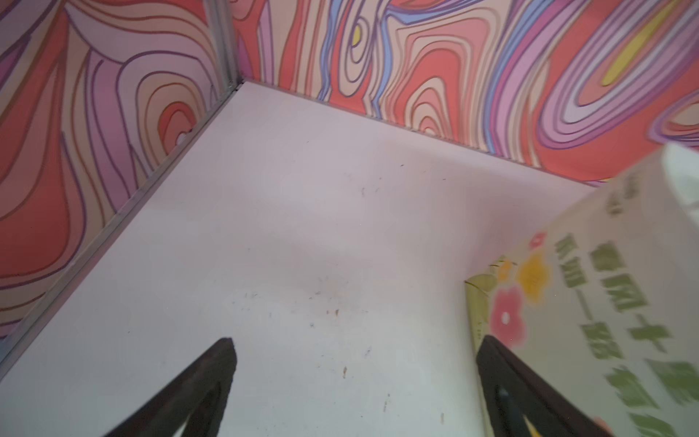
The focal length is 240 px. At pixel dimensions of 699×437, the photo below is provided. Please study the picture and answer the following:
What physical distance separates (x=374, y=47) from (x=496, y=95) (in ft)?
0.898

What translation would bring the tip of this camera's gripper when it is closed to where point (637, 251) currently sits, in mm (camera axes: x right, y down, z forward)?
(186, -29, 64)

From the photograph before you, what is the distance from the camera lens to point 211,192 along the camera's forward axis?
0.384 meters

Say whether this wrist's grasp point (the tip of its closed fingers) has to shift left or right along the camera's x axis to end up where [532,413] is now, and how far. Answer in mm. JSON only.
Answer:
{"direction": "right", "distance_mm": 46}

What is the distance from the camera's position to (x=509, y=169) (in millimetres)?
558

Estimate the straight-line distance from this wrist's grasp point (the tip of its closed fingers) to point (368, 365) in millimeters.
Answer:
235

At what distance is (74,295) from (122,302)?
5.0cm

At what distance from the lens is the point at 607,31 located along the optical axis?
0.413 meters

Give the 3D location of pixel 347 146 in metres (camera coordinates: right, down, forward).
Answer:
(-0.009, -0.129, 0.496)

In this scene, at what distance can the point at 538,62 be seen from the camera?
46.2 cm

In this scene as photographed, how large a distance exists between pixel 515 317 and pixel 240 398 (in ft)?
0.976

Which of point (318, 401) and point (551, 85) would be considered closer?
point (318, 401)

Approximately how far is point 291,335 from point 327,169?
0.268 m

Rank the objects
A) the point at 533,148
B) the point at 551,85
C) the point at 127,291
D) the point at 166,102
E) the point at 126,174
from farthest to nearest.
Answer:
the point at 533,148 → the point at 551,85 → the point at 166,102 → the point at 126,174 → the point at 127,291

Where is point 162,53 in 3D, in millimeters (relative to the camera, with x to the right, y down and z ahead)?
(-307, -245, 396)

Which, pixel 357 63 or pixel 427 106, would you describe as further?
pixel 427 106

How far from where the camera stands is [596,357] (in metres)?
0.168

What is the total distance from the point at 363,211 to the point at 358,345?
193 mm

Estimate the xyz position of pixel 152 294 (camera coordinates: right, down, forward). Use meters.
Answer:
(-0.241, 0.090, 0.295)

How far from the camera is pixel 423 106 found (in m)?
0.559

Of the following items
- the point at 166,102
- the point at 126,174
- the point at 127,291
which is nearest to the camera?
the point at 127,291

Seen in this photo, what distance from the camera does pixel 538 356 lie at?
0.211 metres

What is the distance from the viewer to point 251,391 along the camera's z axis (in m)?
0.263

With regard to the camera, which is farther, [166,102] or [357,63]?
[357,63]

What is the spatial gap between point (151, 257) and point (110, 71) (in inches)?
9.42

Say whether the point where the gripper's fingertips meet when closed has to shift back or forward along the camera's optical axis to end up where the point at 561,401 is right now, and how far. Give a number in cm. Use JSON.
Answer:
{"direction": "back", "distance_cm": 3.5}

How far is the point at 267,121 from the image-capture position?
1.620 ft
